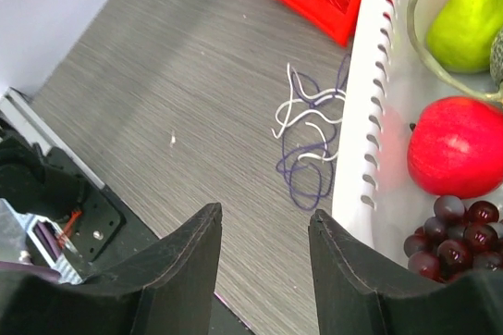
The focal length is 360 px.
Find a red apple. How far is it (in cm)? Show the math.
Pixel: (463, 138)
Opposite edges: (455, 194), (467, 98)
Size in the image = sqrt((467 - 455)**2 + (194 - 98)**2) = 97 px
Actual size ~ 7.0 cm
Distance = focal length * actual size / size in the image = 360 * 7.0 / 97 = 26.0 cm
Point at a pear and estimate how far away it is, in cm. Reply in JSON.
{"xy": [482, 6], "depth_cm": 26.7}
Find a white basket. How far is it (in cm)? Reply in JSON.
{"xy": [378, 147], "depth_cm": 20.9}
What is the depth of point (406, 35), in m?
0.253
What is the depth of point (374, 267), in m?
0.086
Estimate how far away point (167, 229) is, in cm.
41.3
